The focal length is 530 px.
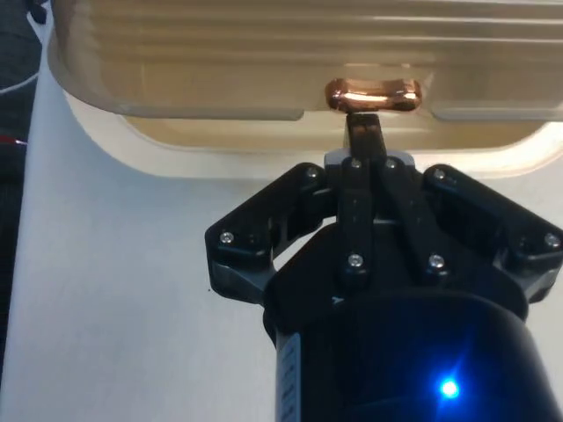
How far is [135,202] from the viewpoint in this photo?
0.493 metres

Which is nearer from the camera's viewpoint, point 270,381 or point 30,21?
point 270,381

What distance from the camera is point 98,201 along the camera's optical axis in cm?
49.1

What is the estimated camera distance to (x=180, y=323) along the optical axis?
0.516 m

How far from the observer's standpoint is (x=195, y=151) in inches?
13.54

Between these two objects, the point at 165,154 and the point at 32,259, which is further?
the point at 32,259

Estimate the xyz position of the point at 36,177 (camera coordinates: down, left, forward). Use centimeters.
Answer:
(-3.9, 22.2, 48.6)

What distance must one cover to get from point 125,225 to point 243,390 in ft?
0.651

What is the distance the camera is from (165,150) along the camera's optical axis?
34.3 centimetres

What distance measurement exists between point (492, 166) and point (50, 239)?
38.3 cm

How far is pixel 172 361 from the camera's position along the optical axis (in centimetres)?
52.3

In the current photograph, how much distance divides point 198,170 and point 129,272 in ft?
0.656

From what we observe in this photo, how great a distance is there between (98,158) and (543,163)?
0.362 m

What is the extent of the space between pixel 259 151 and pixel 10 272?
106.5cm

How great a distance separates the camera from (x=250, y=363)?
52.6 cm

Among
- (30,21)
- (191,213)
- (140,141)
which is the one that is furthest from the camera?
(30,21)

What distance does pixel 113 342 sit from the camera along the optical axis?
517 mm

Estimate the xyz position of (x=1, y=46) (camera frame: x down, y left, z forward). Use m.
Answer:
(-0.394, 0.637, 1.219)

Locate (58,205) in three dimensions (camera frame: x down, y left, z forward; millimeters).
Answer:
(-14, 205, 491)

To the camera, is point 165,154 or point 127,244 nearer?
point 165,154

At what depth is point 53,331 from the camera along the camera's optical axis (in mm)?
513

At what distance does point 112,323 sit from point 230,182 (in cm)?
17.8

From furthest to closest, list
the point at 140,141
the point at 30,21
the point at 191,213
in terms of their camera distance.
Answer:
the point at 30,21, the point at 191,213, the point at 140,141
